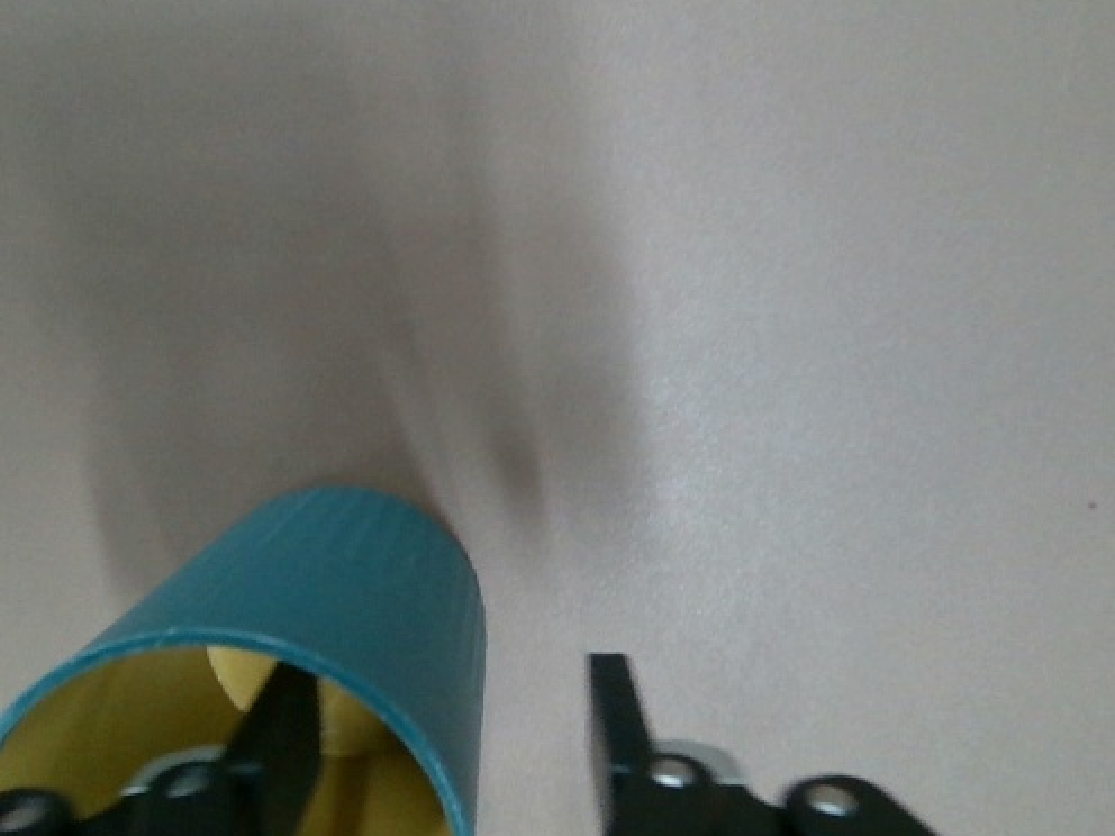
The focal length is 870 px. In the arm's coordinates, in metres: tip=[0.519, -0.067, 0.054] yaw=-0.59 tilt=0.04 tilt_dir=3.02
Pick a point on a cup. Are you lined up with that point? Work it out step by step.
Cup: at (358, 594)
Spot straight below the gripper: (451, 699)
Gap right in the picture ≈ -0.015 m
Gap up in the picture ≈ 0.024 m
Picture right, in the arm's axes = (cos(yaw), sin(yaw)) = (cos(-0.59), sin(-0.59)) = (0.831, -0.556)
Picture up, in the arm's axes = (-sin(yaw), cos(yaw)) = (0.556, 0.831)
Move = gap right × picture right + gap up × picture up = -0.015 × (0.831, -0.556) + 0.024 × (0.556, 0.831) = (0.001, 0.028) m
New position = tip + move = (0.519, -0.067) + (0.001, 0.028) = (0.520, -0.039) m
Length of the move = √(0.001² + 0.028²) = 0.028 m
Lined up (within 0.02 m)? 0.028 ≥ 0.02, so no
